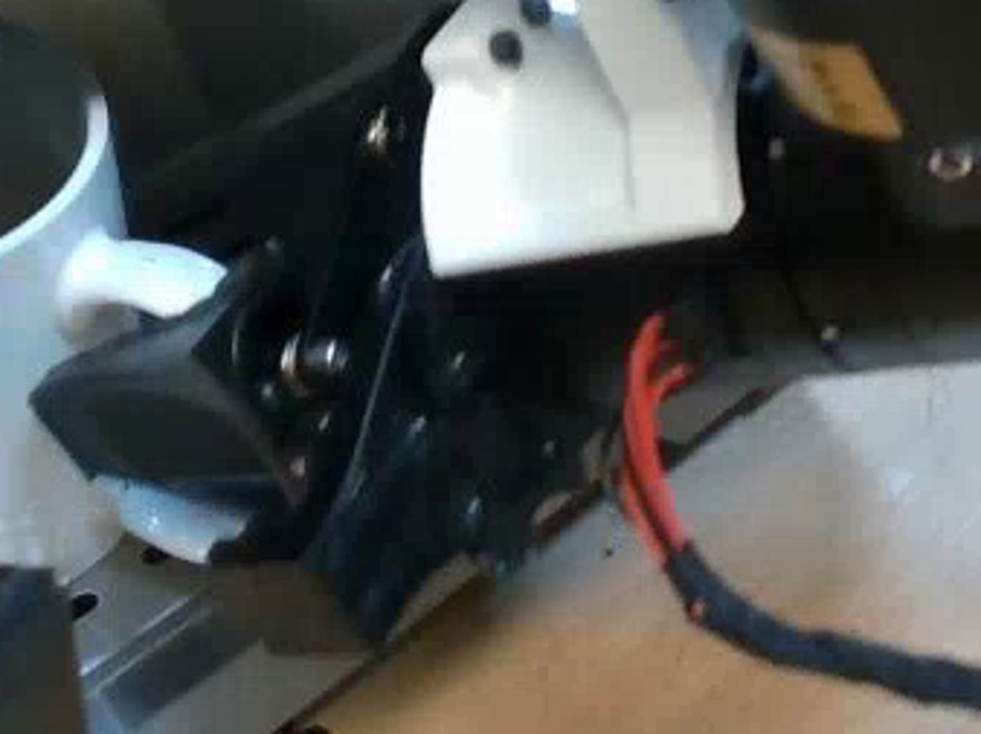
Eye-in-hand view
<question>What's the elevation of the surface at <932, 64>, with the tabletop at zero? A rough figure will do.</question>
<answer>24 centimetres.</answer>
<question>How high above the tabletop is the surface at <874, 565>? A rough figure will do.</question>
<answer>0 centimetres.</answer>
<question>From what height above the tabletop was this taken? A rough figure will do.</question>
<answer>36 centimetres.</answer>
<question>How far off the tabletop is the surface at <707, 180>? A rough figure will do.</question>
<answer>20 centimetres.</answer>
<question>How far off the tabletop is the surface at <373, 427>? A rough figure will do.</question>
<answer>16 centimetres.</answer>
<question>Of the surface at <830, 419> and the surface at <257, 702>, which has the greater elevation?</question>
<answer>The surface at <257, 702>.</answer>
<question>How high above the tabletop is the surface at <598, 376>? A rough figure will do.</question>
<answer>16 centimetres.</answer>
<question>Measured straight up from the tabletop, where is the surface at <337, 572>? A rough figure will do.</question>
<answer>15 centimetres.</answer>
